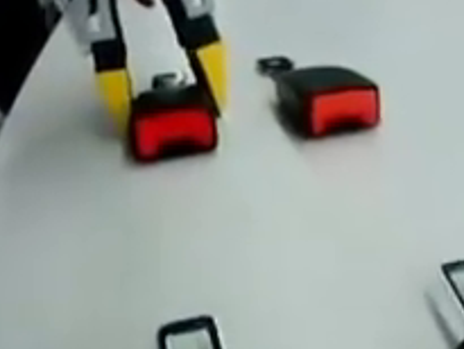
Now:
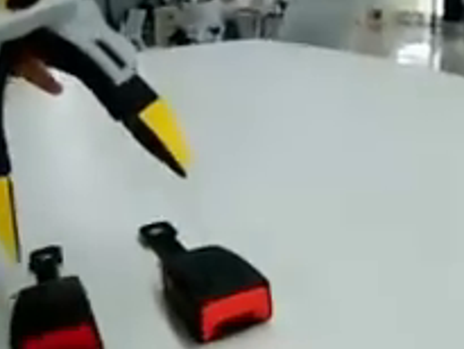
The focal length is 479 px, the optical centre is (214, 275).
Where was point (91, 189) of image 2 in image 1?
hidden
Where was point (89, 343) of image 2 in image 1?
[202, 120]
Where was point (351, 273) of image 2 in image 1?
[459, 107]
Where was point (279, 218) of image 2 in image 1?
[393, 64]
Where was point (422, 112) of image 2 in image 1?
out of view
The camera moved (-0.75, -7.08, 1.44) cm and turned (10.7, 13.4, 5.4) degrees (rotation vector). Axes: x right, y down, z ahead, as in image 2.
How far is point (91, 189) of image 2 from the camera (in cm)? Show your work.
Match in image 1: hidden, so can't triangulate
Estimated depth ≈ 49.5 cm
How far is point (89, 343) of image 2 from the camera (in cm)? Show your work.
Match in image 1: (202, 120)
Lens distortion: too large to triangulate
Estimated depth ≈ 24.8 cm
